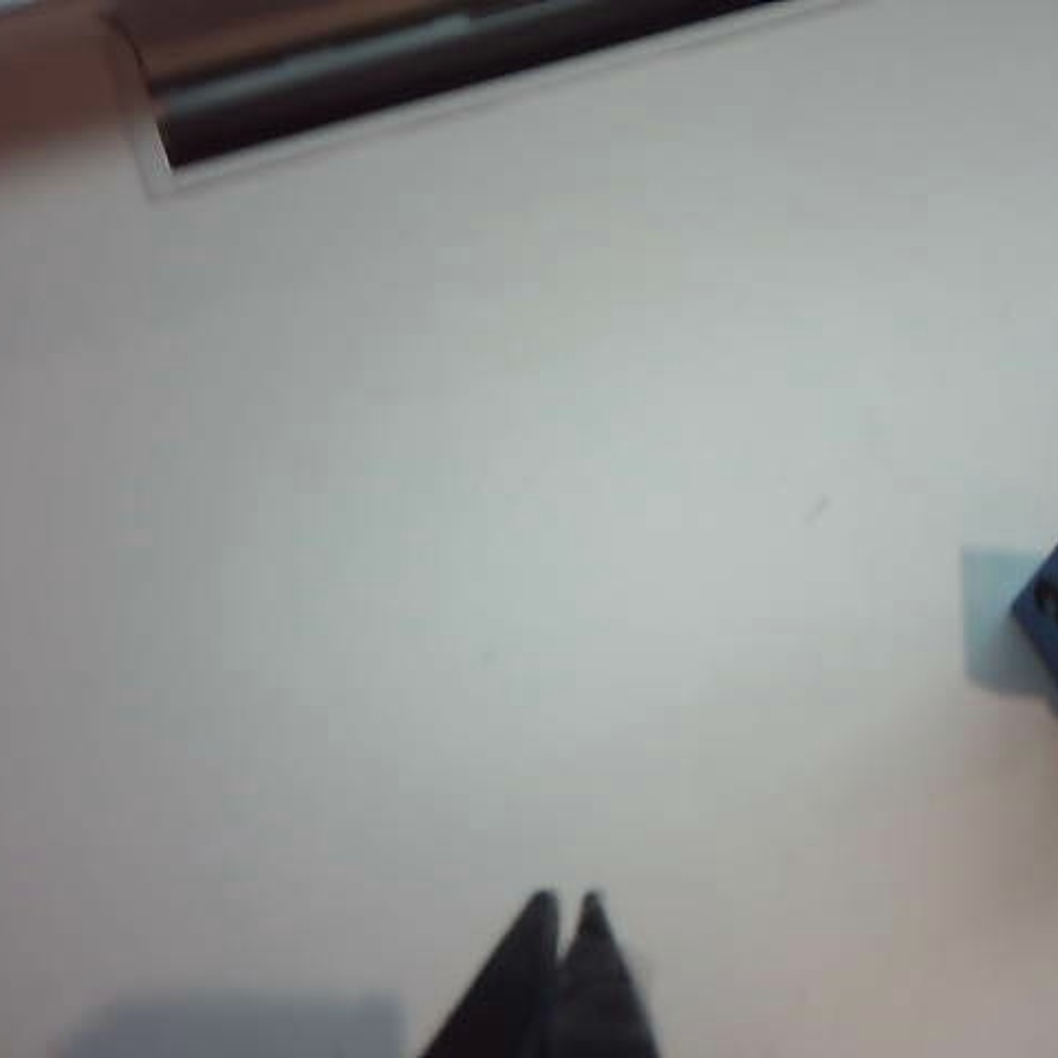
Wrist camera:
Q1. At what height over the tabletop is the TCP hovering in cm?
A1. approx. 23.3 cm

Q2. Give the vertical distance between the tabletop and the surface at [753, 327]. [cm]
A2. approx. 0.0 cm

